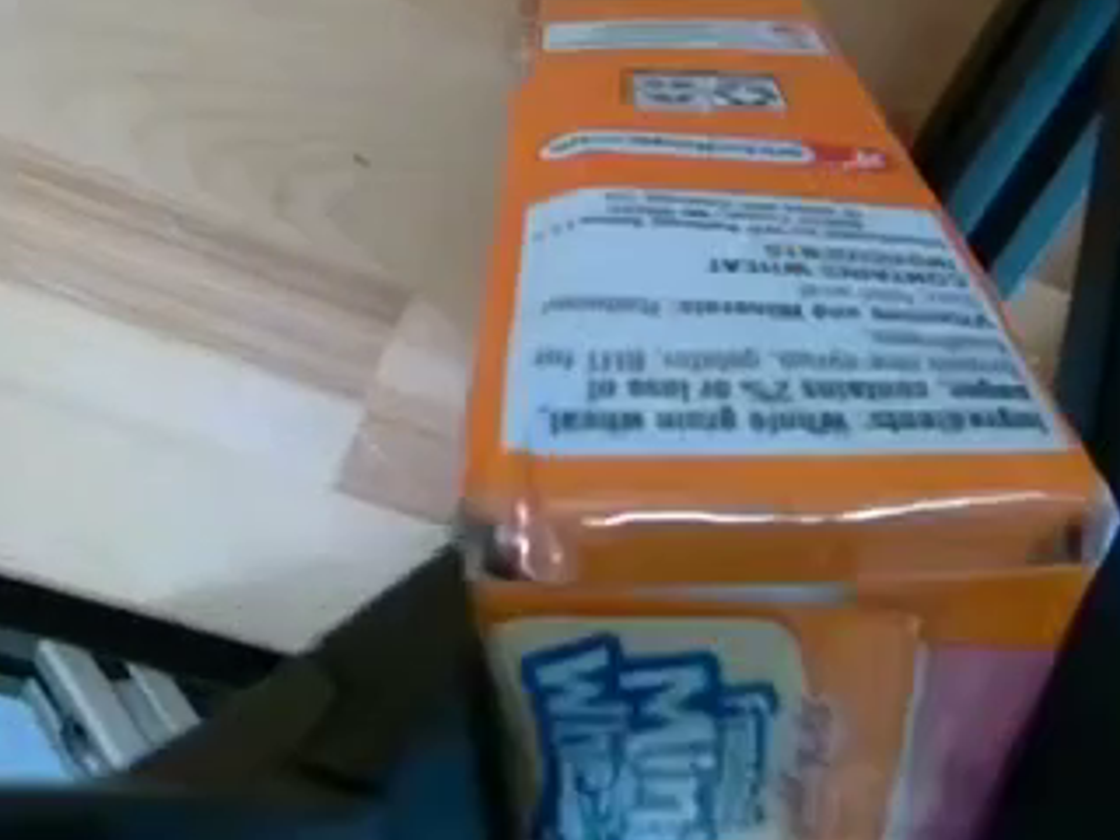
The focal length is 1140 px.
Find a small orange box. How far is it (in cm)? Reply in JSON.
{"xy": [782, 341], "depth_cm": 8.1}
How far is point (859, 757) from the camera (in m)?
0.076
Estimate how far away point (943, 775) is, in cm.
7.8
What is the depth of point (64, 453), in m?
0.211
